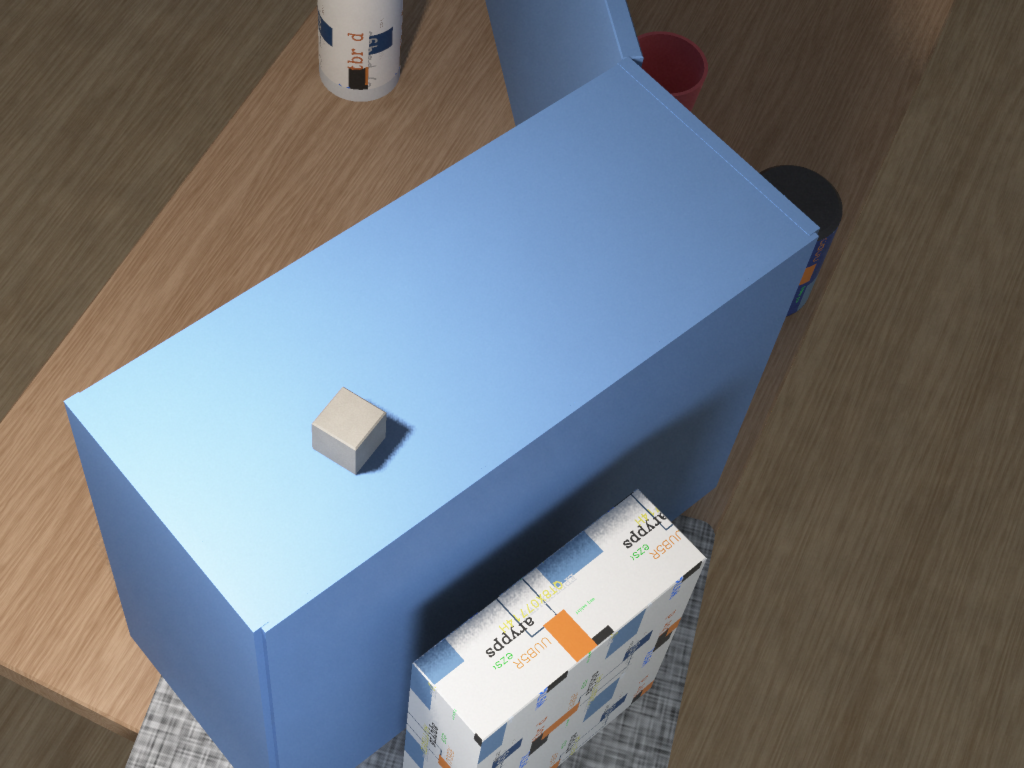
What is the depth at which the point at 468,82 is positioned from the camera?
141.0cm

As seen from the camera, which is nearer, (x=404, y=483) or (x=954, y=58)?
(x=404, y=483)

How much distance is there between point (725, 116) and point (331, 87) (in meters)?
0.339

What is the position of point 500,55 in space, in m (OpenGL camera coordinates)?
(-0.010, 0.284, -1.415)

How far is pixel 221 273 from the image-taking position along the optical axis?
1.284m

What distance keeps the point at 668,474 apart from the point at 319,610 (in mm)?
346

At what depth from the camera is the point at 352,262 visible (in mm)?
918

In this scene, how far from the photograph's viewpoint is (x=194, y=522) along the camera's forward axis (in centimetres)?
82.6

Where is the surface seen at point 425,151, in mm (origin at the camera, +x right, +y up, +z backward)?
(-72, 194, -1366)

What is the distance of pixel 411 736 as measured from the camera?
0.997m

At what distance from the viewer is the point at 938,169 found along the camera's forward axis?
8.616 ft

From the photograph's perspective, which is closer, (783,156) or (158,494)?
(158,494)

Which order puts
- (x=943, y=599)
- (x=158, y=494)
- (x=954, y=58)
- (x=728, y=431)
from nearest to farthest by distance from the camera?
(x=158, y=494) < (x=728, y=431) < (x=943, y=599) < (x=954, y=58)

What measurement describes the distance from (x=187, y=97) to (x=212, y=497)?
6.048ft

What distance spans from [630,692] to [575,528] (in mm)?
130

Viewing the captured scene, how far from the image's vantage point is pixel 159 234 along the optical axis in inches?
51.11

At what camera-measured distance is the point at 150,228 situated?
1301 millimetres

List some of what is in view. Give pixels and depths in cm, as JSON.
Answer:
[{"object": "block", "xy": [348, 430], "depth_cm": 83.0}]
